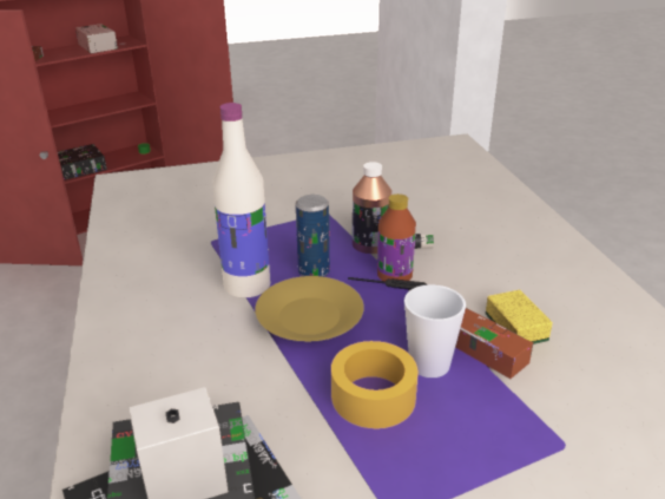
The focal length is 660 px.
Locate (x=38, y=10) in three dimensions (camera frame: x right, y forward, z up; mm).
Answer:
(-1072, 2378, 872)

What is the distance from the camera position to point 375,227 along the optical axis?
1128mm

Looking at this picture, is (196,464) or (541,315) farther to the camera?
(541,315)

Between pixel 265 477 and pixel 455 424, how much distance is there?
243mm

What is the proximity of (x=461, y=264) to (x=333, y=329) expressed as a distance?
28.5 cm

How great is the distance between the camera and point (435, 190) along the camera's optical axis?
1365mm

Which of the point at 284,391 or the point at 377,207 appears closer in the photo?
the point at 284,391

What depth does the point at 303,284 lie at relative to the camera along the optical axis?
1052mm

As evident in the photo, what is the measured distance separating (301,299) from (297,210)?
13.8 cm

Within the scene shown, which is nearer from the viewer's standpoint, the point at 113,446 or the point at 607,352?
the point at 113,446

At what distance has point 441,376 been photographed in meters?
0.892

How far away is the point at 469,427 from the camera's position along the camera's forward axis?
0.816 meters

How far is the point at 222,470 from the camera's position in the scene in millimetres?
673

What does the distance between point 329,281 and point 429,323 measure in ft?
0.842

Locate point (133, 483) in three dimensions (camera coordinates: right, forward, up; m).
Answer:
(-0.212, 0.703, -0.249)

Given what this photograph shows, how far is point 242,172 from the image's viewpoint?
0.949 metres

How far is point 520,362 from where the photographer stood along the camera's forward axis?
88.9 centimetres
